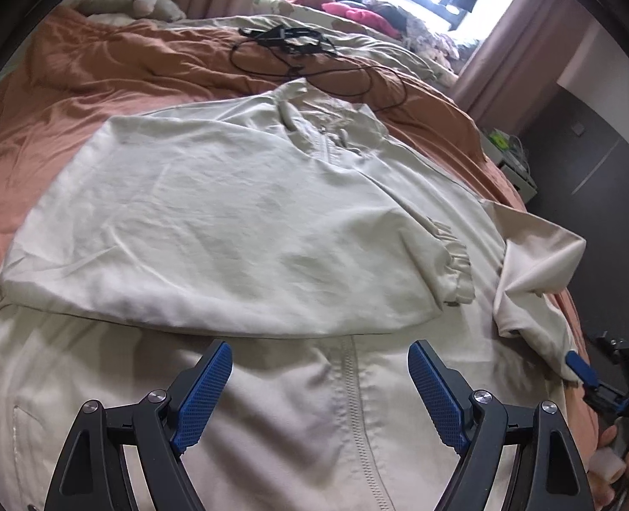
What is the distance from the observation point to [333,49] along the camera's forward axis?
48.1cm

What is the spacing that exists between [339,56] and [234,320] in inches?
24.05

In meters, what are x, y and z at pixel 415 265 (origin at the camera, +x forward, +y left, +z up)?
(0.227, -0.093, -0.008)

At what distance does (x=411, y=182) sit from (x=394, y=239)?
18.3cm

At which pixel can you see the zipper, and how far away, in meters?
[358, 410], 0.152 meters

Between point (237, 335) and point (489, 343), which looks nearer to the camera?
point (237, 335)

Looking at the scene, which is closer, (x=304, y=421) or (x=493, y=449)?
(x=493, y=449)

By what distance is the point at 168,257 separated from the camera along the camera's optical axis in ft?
0.58

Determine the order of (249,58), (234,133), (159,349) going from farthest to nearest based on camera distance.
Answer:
(249,58) → (234,133) → (159,349)

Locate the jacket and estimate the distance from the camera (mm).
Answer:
[231,215], 217 mm

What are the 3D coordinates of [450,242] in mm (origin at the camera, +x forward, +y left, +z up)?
(257, -149, 16)

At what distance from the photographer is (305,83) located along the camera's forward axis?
0.37 m

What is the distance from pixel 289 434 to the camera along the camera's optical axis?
125 millimetres

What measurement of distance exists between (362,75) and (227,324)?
1.852ft

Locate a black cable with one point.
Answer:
[282,40]

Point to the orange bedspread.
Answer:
(104, 79)

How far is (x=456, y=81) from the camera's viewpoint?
1.08 m

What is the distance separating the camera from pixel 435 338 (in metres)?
0.21

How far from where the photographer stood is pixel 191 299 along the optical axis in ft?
0.52

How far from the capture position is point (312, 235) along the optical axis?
0.23 meters

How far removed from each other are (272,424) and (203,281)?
0.11 metres
